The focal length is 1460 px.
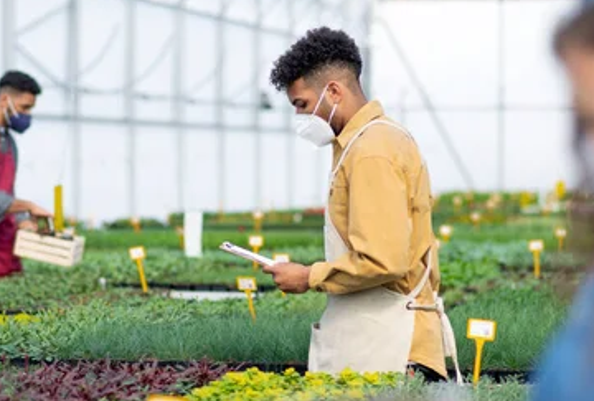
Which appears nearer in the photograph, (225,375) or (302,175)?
(225,375)

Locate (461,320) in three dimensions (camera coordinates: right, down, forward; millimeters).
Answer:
(668, 490, 5969)

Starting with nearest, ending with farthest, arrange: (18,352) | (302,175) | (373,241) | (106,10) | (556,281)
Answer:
(556,281), (373,241), (18,352), (106,10), (302,175)

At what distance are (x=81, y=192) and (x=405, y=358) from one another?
14.8m

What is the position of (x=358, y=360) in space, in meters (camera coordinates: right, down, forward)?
(0.18, 0.47, 4.34)

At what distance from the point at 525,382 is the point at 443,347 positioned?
1.64 ft

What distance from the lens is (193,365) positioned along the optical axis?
4780 millimetres

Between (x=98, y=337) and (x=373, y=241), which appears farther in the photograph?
(x=98, y=337)

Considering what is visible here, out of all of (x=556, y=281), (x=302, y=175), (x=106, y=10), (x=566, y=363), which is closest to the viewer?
(x=566, y=363)

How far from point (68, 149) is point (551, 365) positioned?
17138 mm

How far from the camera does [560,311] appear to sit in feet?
20.2

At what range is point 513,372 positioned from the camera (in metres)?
5.08

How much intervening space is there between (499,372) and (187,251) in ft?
15.6

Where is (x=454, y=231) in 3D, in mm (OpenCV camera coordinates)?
(1461, 291, 13622)

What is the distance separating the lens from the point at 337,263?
4.07 meters

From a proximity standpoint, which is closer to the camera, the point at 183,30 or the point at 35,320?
the point at 35,320

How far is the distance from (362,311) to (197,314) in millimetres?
2257

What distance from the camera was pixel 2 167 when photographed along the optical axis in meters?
7.37

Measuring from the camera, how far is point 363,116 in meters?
4.26

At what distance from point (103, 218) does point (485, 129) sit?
40.7 feet

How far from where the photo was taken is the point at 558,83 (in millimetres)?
1483

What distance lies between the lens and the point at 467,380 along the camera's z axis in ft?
16.1

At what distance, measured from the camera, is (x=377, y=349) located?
431 cm
